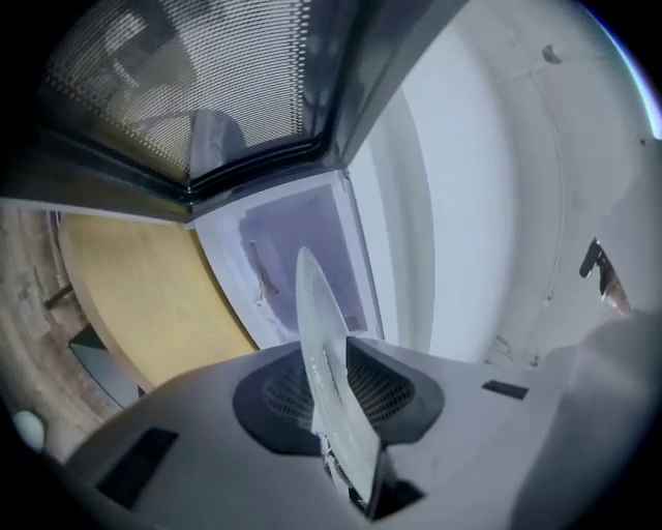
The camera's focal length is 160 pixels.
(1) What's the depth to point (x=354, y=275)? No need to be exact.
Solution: Approximately 25 centimeters.
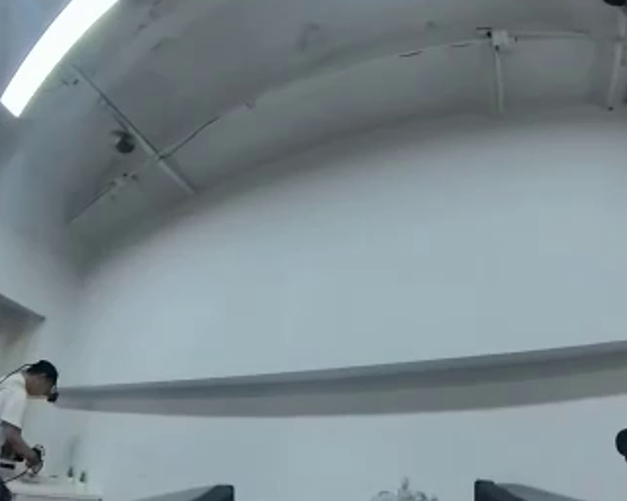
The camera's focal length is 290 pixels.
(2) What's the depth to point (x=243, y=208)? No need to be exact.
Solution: Approximately 200 centimeters.
